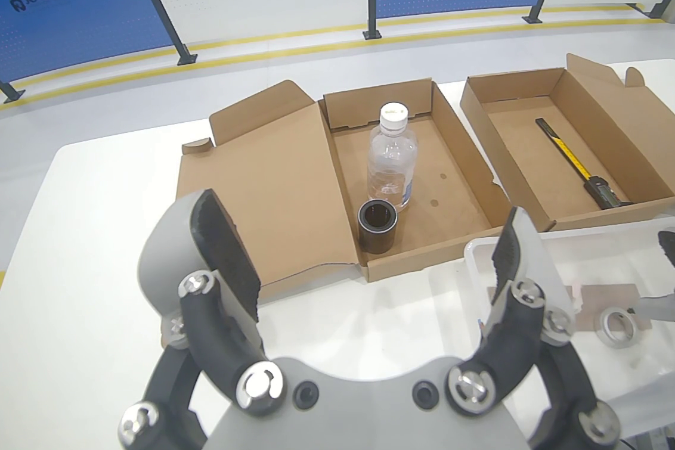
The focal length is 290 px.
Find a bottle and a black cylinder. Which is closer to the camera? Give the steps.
Bottle: at (391, 142), depth ~ 32.9 cm
Black cylinder: at (378, 217), depth ~ 38.3 cm
Comparison: 32.9 < 38.3
Answer: bottle
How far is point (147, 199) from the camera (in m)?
0.472
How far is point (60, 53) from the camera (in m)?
1.963
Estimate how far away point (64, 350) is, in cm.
34.1
